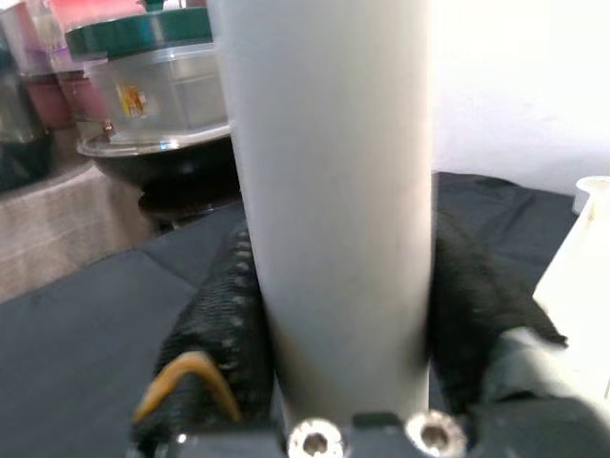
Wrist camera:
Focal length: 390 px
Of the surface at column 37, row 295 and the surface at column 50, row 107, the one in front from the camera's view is the surface at column 37, row 295.
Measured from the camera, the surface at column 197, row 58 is 62.2 centimetres away.
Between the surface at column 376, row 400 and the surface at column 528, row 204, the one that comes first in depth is the surface at column 376, row 400.
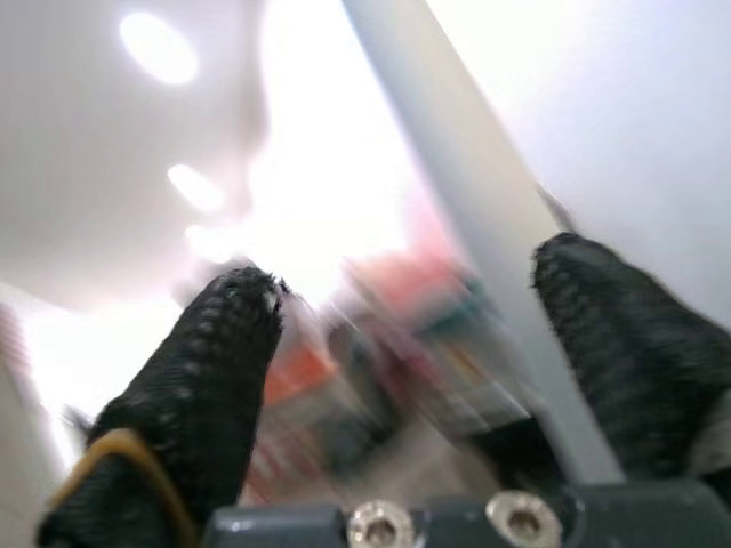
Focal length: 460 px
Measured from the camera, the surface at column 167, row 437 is 6.6 centimetres away.
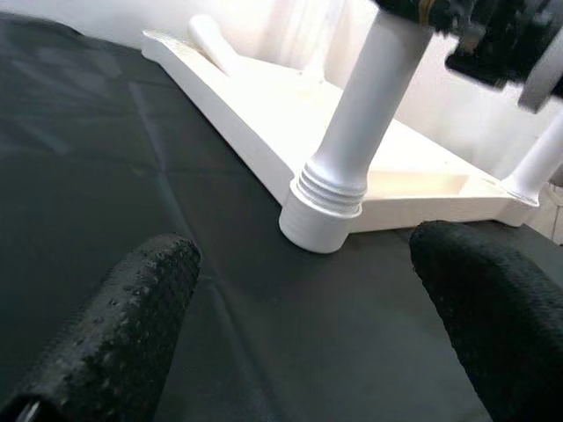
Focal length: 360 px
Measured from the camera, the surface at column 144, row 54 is 56.4 centimetres away.
